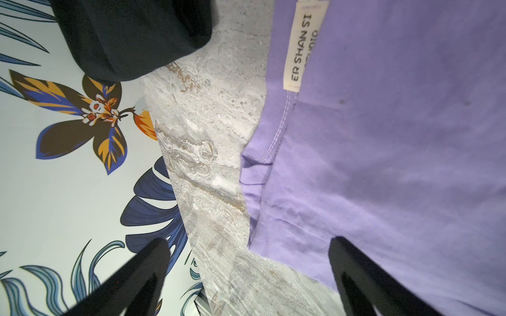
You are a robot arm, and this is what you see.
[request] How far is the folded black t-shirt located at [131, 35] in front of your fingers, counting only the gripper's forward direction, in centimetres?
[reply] 8.3
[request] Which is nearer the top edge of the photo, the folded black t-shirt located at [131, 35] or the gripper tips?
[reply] the folded black t-shirt located at [131, 35]
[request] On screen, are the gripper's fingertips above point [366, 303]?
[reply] yes
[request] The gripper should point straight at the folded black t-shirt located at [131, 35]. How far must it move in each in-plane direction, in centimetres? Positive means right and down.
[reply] -8.4, -9.8
